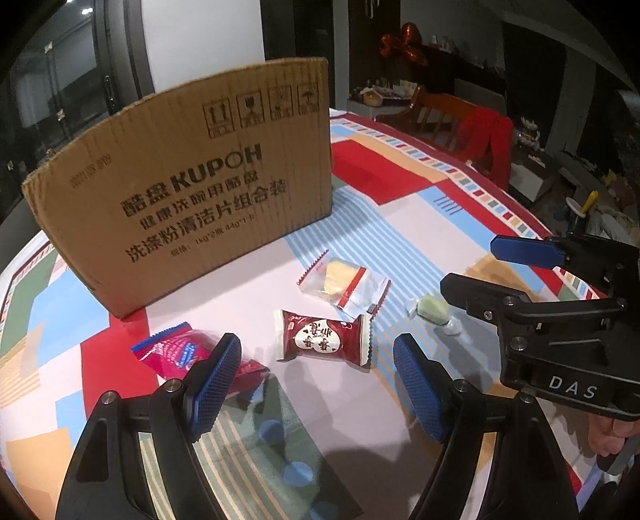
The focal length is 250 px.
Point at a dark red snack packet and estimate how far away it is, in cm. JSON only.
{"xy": [322, 338], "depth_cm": 14.5}
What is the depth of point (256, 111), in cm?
13.1
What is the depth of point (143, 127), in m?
0.10
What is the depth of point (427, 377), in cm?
7.9
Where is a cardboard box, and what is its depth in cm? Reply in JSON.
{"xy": [187, 187], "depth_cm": 14.1}
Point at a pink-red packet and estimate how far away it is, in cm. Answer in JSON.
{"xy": [180, 353], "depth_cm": 12.3}
